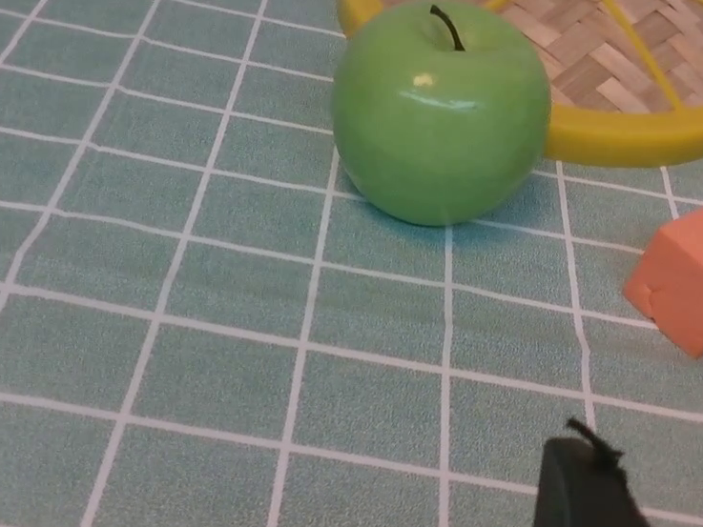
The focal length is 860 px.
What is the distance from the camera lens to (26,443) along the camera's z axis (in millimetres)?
237

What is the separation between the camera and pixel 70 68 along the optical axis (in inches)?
14.54

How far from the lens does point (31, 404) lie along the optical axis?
0.808 feet

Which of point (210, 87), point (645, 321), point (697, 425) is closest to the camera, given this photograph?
point (697, 425)

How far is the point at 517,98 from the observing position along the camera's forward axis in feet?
0.994

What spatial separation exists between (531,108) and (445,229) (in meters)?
0.057

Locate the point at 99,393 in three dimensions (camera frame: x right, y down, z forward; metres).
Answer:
(-0.075, 0.039, 0.253)

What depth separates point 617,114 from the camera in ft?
1.248

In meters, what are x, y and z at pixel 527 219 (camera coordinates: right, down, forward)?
(0.071, -0.018, 0.350)

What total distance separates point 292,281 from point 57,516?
0.113 meters

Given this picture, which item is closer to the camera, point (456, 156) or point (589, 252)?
point (456, 156)

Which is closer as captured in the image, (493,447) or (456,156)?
(493,447)

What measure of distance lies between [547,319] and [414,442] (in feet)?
0.260

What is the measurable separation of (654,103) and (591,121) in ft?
0.130

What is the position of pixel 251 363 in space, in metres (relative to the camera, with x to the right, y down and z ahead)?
(-0.032, 0.032, 0.272)

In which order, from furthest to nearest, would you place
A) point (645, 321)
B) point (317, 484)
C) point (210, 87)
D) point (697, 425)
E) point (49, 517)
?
point (210, 87)
point (645, 321)
point (697, 425)
point (317, 484)
point (49, 517)

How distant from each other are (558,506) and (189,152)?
0.267m

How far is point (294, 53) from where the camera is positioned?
1.342ft

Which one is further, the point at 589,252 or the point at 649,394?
the point at 589,252

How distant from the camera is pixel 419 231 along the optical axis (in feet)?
1.093

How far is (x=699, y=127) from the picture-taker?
391 millimetres

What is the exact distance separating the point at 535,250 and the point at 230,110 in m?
0.141

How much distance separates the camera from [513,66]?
306 millimetres
